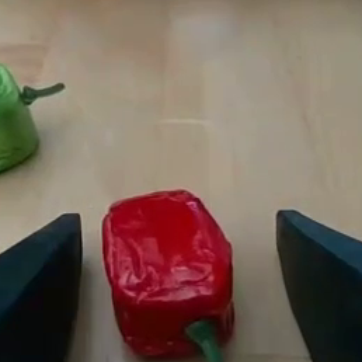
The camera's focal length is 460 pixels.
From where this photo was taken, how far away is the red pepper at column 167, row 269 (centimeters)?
8.6
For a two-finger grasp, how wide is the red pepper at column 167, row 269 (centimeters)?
2.2
